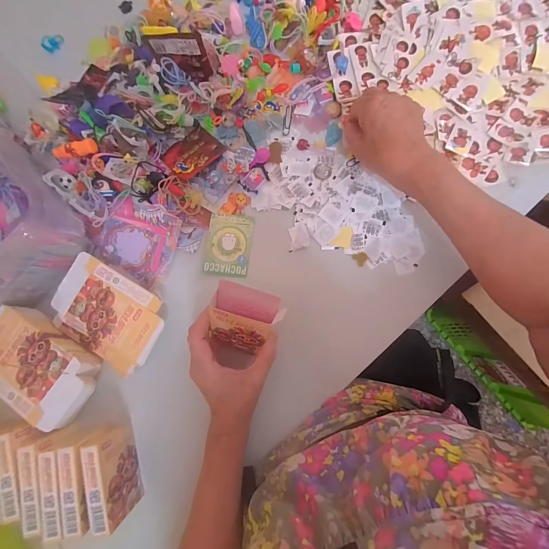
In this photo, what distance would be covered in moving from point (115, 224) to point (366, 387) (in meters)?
0.399

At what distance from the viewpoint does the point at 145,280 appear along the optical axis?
379mm

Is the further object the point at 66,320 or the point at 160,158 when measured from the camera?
the point at 160,158

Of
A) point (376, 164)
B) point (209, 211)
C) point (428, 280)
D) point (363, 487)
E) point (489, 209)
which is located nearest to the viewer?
point (363, 487)

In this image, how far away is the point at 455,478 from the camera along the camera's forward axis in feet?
0.608

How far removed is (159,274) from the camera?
1.242 feet

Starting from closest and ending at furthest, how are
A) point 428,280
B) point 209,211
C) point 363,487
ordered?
point 363,487
point 428,280
point 209,211

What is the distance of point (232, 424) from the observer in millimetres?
295

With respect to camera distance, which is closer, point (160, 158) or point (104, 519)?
point (104, 519)

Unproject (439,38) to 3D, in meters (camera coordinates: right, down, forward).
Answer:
(0.218, -0.312, 0.361)

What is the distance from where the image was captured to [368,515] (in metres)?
0.201

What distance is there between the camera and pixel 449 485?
0.184 m

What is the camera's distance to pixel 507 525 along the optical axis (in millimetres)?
150

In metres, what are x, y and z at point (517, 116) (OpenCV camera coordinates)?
(0.316, -0.206, 0.354)

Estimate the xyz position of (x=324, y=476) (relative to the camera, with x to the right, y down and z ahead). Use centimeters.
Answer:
(4.7, 19.1, 25.8)

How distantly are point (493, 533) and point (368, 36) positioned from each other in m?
0.532

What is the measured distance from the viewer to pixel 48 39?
1.430ft

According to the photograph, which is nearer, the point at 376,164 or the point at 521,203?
the point at 376,164

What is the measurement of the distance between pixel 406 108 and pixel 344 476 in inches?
14.72

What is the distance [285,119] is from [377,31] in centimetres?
17.3

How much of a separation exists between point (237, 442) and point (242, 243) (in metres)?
0.240

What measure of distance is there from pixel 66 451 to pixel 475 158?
1.978ft

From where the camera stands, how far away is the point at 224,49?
0.390 meters
